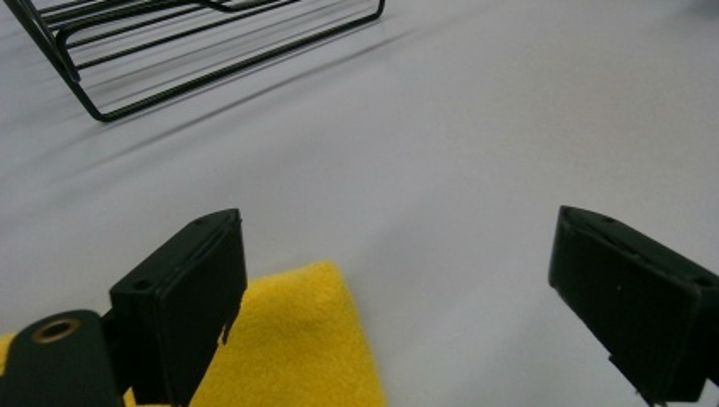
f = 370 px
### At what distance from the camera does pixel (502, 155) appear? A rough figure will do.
Close to 21 centimetres.

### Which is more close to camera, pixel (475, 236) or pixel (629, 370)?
That would be pixel (629, 370).

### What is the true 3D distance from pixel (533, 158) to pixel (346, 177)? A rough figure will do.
I'd say 11 centimetres.

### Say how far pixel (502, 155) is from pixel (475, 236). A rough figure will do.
Just about 6 centimetres.

